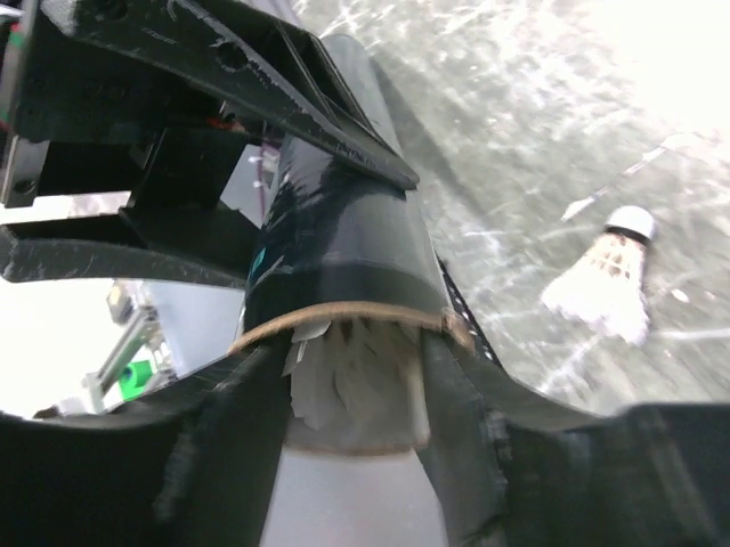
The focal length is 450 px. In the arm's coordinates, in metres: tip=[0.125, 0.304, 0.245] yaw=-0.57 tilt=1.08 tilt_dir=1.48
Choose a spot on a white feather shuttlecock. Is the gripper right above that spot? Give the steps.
White feather shuttlecock: at (356, 373)
Where the gripper would land: (357, 326)
Offset right in the picture ≈ 0.005 m
Offset up in the picture ≈ -0.013 m
Picture right, in the arm's axes = (cos(yaw), sin(yaw)) = (cos(-0.57), sin(-0.57)) = (0.842, -0.540)
Picture up, in the arm's axes = (-sin(yaw), cos(yaw)) = (0.540, 0.842)
Move = offset right · picture right + offset up · picture up = 0.005 · (0.842, -0.540) + (-0.013) · (0.540, 0.842) = (-0.003, -0.014) m
New position = tip + move = (0.125, 0.304) + (-0.003, -0.014) = (0.122, 0.290) m
Distance to move = √((-0.003)² + (-0.014)²) = 0.014 m
Lined up (within 0.02 m)? 0.014 < 0.02, so yes
